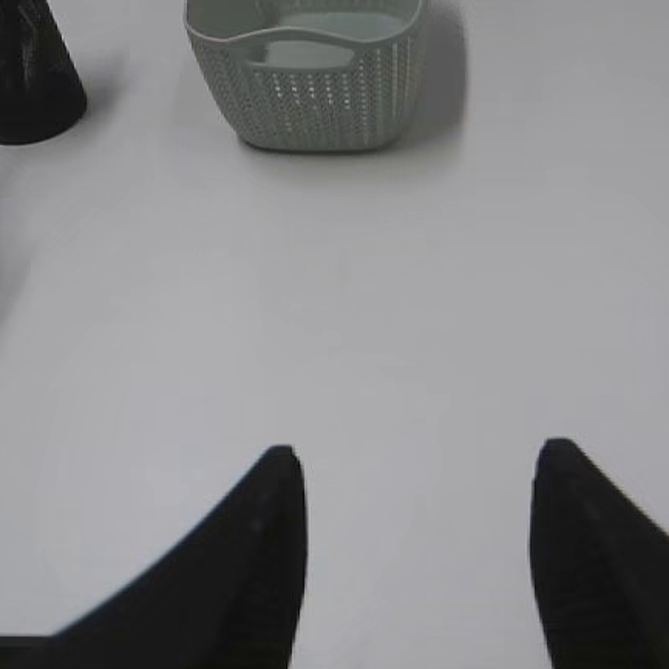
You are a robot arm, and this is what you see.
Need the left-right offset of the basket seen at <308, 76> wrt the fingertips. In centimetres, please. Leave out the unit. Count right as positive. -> -6.1
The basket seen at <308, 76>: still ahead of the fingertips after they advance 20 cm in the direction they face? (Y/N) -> Y.
